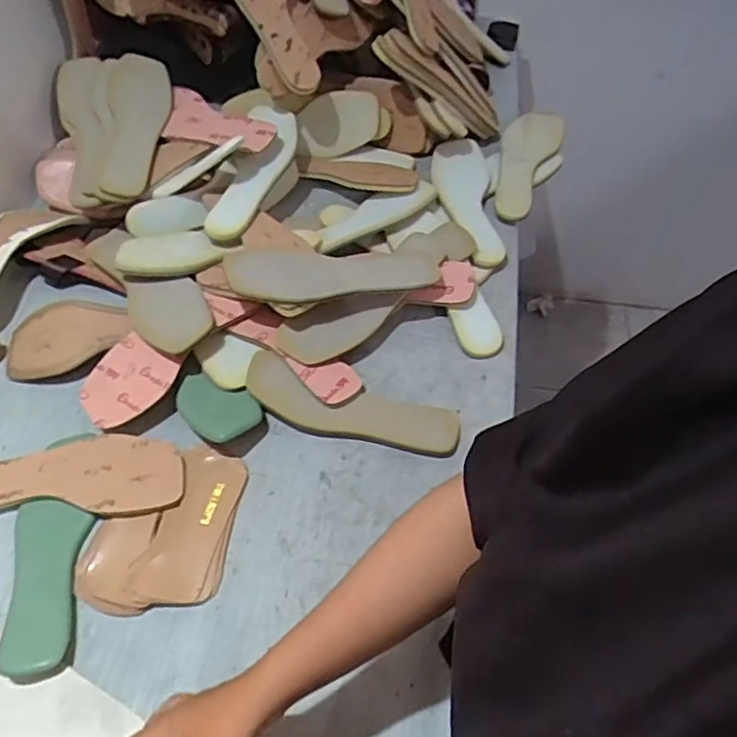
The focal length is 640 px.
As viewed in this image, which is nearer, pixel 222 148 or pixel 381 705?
pixel 381 705

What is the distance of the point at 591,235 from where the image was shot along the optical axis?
1.39 metres

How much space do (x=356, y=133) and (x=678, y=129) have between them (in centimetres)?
58.6

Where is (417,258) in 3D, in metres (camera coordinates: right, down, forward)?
(0.058, -0.132, 0.760)

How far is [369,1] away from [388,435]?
0.55 meters

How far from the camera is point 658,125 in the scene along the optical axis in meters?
1.07

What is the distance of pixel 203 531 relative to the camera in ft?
2.11

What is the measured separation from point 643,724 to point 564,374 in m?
1.35

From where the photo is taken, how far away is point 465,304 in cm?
75.4

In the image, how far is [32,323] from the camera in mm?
742

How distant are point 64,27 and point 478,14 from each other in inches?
23.81

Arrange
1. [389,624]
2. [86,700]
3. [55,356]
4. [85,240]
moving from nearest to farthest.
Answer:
[389,624] < [86,700] < [55,356] < [85,240]

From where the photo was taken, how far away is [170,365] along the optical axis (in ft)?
2.31

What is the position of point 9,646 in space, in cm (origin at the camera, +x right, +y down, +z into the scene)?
(-31.6, 24.5, 56.1)

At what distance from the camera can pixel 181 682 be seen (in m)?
0.57

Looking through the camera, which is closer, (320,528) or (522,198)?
(320,528)

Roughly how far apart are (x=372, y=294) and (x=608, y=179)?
712 mm

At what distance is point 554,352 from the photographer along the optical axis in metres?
1.56

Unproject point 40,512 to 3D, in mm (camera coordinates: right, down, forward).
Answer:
(-333, 147, 647)

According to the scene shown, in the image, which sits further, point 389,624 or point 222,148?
point 222,148

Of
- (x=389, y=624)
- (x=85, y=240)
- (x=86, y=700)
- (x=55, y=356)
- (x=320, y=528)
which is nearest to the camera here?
(x=389, y=624)

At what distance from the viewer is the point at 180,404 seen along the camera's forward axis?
2.328ft

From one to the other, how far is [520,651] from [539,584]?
31 millimetres
